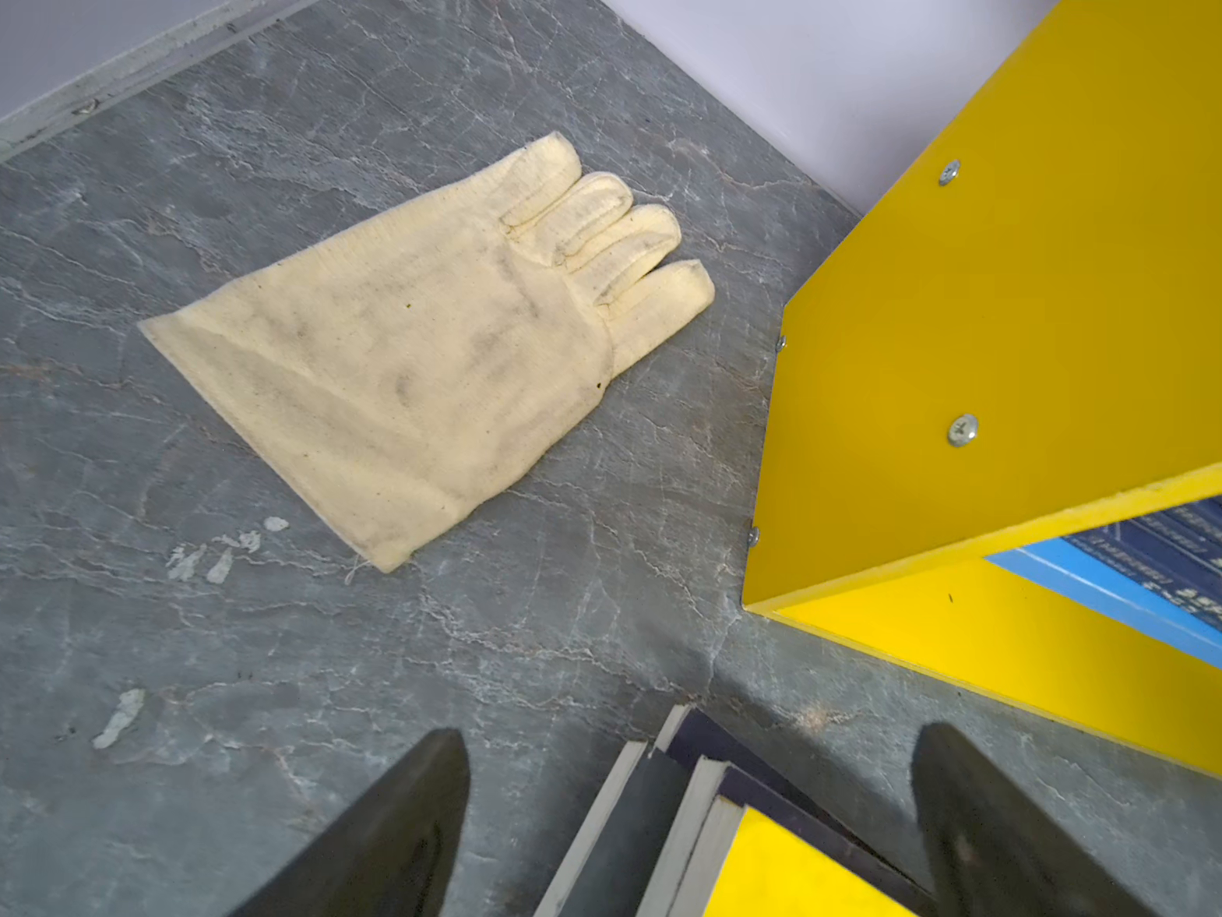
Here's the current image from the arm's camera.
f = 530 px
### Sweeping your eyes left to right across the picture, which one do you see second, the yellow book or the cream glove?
the yellow book

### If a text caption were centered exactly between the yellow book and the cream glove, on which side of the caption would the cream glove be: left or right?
left

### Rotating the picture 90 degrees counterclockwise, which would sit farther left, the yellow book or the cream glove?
the cream glove

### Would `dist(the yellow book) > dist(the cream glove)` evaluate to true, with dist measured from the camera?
no

